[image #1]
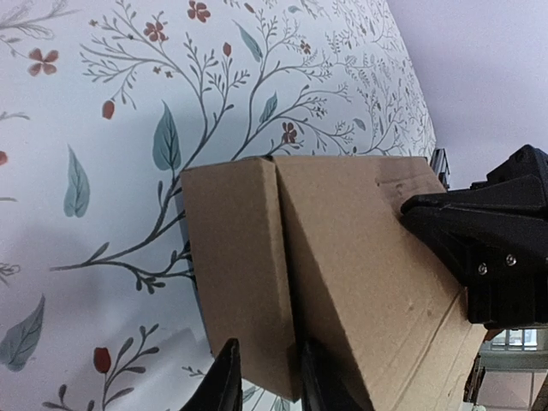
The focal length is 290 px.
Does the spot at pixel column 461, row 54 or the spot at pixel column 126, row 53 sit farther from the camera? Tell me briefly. Farther: the spot at pixel column 461, row 54
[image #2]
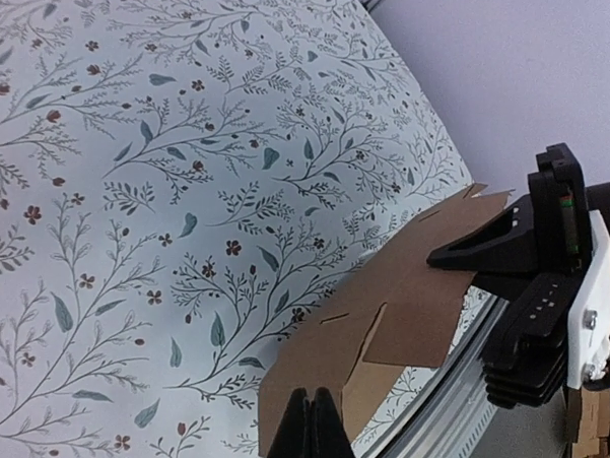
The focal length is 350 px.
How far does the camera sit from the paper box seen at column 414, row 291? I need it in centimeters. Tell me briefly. About 19.5 centimetres.
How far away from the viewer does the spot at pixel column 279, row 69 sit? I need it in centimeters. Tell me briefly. Maybe 45.8 centimetres.
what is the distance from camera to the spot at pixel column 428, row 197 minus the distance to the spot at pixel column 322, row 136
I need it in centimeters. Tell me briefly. by 9.1 centimetres
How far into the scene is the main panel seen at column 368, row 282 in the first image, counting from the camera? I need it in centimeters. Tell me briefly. I'd say 9.2 centimetres.
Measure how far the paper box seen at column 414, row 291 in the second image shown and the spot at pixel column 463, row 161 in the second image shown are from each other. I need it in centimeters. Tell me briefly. Roughly 56.6 centimetres.
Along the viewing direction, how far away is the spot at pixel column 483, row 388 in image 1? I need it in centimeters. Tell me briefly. I'd say 202.2 centimetres.
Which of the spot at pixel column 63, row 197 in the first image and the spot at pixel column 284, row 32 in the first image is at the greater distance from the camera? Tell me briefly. The spot at pixel column 284, row 32 in the first image lies farther out.
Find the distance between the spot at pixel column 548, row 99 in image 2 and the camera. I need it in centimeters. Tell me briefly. 53.2 centimetres.
